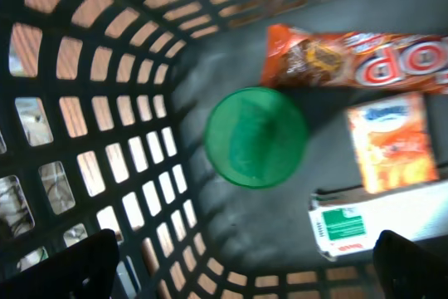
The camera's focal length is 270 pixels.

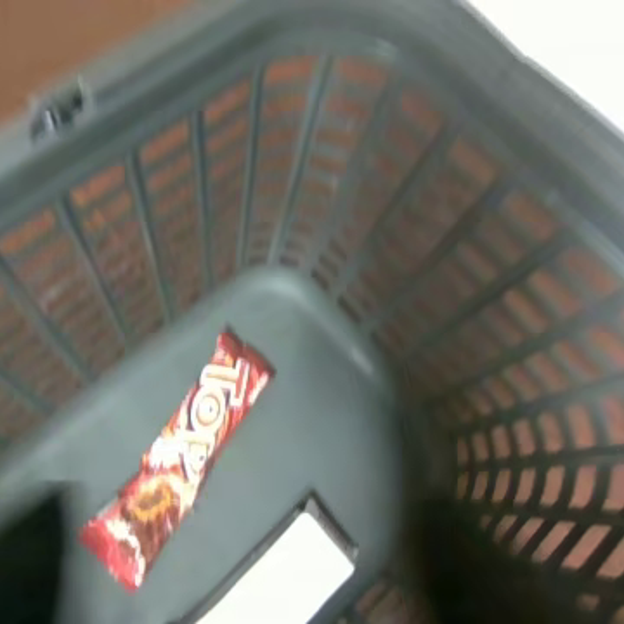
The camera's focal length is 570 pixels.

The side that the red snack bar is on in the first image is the right.
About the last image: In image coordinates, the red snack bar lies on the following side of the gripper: left.
